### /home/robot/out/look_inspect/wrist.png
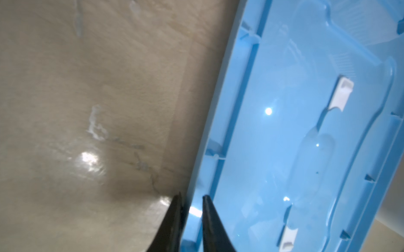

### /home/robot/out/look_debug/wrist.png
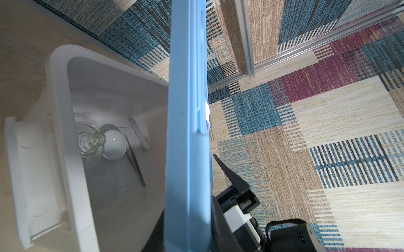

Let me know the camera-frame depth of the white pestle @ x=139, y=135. Depth: 42.6 cm.
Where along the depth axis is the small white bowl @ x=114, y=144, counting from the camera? Roughly 33.2 cm from the viewpoint.
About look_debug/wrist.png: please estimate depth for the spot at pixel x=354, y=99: That's 63.6 cm.
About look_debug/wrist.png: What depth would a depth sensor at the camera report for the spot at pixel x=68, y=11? Looks like 31.2 cm.
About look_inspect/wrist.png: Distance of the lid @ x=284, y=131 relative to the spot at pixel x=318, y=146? 4.2 cm or so.
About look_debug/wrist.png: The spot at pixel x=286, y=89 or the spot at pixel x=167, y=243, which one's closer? the spot at pixel x=167, y=243
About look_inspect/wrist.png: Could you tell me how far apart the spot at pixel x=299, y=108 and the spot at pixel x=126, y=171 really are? Roughly 12.8 cm.
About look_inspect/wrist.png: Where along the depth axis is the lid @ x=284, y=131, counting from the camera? That's 11.3 cm.
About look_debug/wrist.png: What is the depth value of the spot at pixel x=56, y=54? It's roughly 12.8 cm from the lens.
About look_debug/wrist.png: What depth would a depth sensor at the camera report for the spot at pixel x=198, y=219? It's 6.2 cm away.
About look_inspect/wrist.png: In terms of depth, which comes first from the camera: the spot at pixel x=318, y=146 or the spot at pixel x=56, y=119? The spot at pixel x=56, y=119 is nearer the lens.
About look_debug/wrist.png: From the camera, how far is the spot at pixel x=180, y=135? It's about 6.7 cm away.
